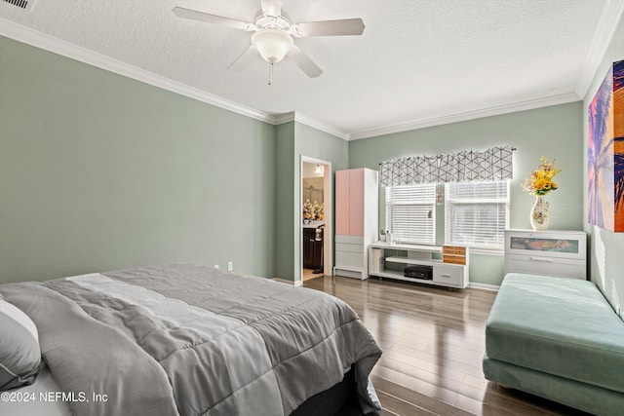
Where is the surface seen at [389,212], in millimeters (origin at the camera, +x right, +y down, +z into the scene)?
(1493, 94, 5598)

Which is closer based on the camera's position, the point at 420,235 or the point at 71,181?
the point at 71,181

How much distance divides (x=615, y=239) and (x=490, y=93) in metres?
2.41

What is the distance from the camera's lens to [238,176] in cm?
446

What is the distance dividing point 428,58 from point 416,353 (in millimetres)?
2882

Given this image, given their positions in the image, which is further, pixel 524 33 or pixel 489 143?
pixel 489 143

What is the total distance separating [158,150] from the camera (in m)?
3.54

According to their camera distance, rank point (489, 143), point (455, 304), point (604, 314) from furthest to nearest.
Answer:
point (489, 143) > point (455, 304) > point (604, 314)

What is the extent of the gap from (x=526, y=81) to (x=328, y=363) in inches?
159

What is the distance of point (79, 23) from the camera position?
2527 mm

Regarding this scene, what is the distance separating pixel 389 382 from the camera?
6.91 ft

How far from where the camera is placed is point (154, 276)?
2318mm

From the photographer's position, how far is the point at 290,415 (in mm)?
1335

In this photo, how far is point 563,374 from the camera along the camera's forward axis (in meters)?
1.77

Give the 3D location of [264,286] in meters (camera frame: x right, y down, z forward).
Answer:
(-0.32, 0.54, 1.98)

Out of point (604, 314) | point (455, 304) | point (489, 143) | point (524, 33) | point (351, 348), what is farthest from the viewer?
point (489, 143)

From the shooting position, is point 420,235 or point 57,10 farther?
point 420,235

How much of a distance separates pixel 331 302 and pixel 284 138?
369 centimetres

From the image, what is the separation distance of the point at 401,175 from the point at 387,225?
0.98m

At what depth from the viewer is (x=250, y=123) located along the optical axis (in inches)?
183

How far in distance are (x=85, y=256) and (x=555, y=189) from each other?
5.69 m

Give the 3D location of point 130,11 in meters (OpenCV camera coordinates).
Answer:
(-1.47, -1.59, 2.35)

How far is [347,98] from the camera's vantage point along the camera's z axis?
414 centimetres
